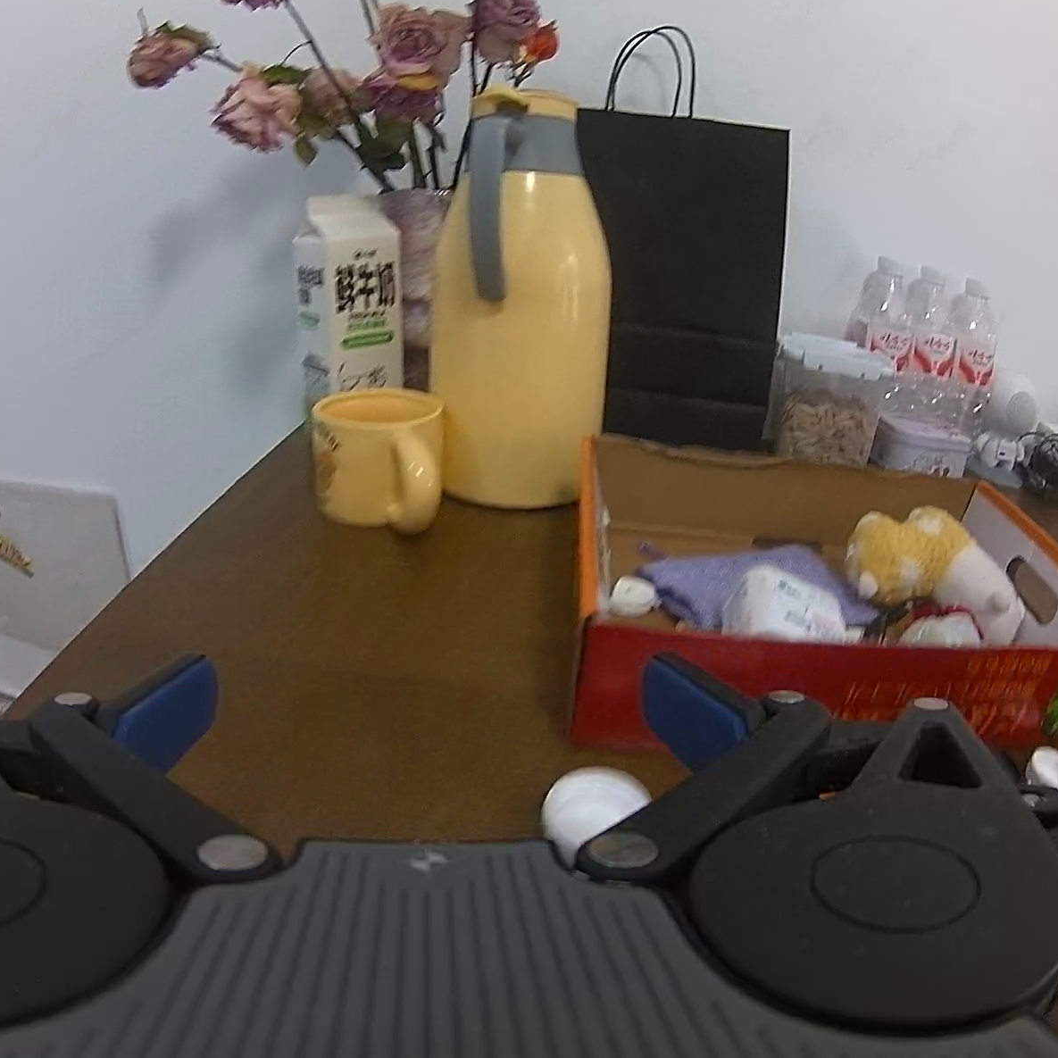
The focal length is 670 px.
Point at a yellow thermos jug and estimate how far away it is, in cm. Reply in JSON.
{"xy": [521, 257], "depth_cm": 43.7}
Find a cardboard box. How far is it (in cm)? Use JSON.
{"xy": [670, 499], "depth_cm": 45.3}
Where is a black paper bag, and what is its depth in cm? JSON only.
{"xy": [690, 197], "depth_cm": 52.3}
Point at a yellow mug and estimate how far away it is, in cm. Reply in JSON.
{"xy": [378, 443], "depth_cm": 45.0}
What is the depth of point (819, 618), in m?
0.28
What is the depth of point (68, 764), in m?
0.07
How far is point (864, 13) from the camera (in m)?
0.47
